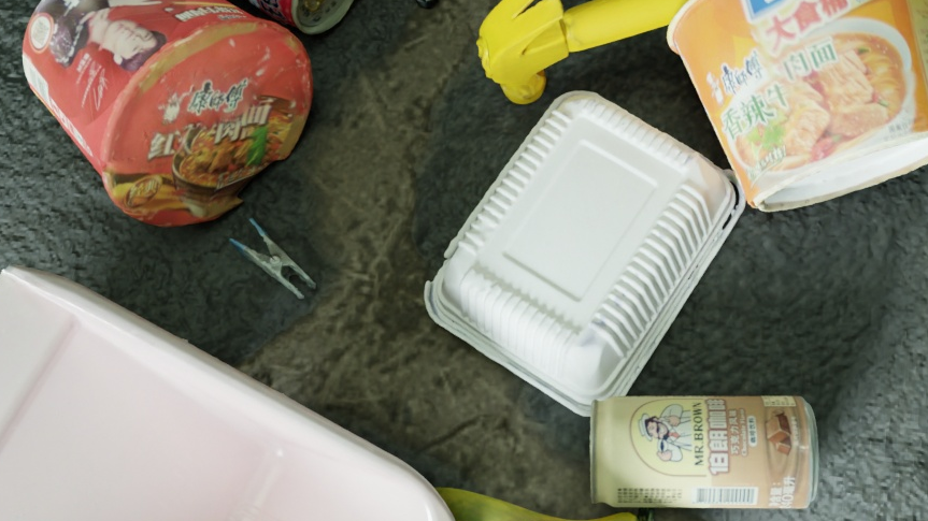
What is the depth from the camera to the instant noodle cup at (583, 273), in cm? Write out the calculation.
Opposite edges: (665, 132), (511, 372)
Actual size across the line of sight: about 16.4 cm
Apparent size = sqrt((665 - 511)^2 + (372 - 132)^2) = 285 px
Focal length: about 990 px
Depth = focal length * actual size / apparent size = 990 * 16.4 / 285 = 57.0 cm
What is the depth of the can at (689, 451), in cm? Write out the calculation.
Opposite edges: (590, 451), (817, 451)
Actual size across the line of sight: about 12.1 cm
Apparent size = 817 - 590 = 227 px
Depth = focal length * actual size / apparent size = 990 * 12.1 / 227 = 52.8 cm
